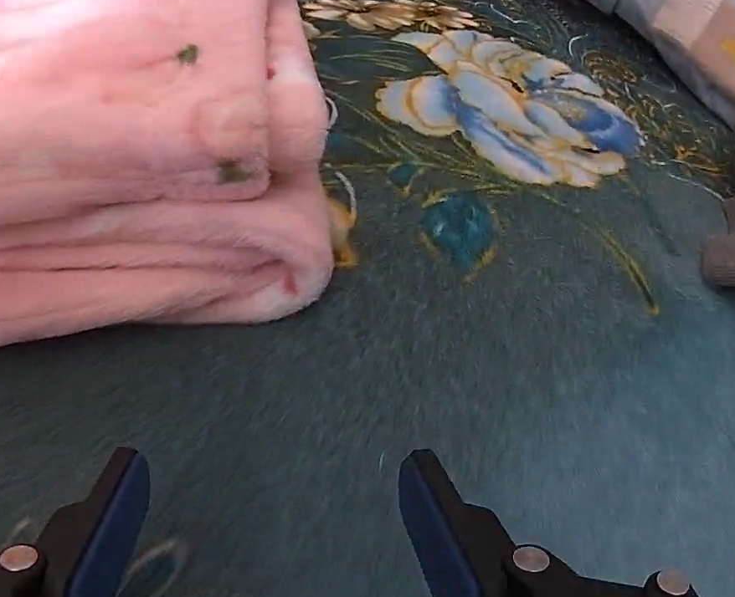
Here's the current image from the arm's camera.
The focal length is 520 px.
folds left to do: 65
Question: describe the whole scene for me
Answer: a folded pink fleecy fabric with small green and red marks sits at the left on a dark teal, soft-looking surface. the surface is printed with big flowers in white, blue and gold, and a bit of pale checked fabric shows at the top right. two dark gripper fingers stick up from the bottom edge.

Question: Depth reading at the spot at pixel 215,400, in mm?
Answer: 151

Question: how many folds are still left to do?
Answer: there are 65 folds left to do.

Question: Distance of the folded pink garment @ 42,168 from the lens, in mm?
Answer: 125

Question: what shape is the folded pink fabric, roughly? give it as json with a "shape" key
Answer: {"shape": "rectangular with rounded corners"}

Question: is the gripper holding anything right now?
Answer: no, its jaws are open and there's nothing between them.

